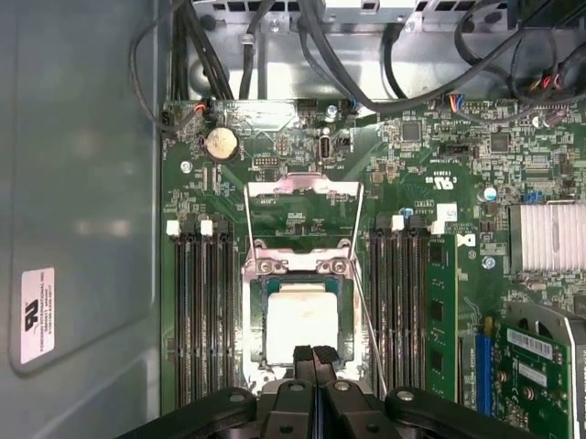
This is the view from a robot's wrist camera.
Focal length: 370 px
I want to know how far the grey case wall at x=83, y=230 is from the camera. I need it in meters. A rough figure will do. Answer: 0.15
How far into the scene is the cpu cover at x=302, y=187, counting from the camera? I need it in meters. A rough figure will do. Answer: 0.23
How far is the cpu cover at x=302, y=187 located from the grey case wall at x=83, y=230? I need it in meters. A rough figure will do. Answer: 0.13
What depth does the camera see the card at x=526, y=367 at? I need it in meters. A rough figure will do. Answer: 0.19
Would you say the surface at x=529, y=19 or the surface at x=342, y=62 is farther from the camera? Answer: surface at x=342, y=62
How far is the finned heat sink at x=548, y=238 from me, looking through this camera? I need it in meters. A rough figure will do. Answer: 0.22
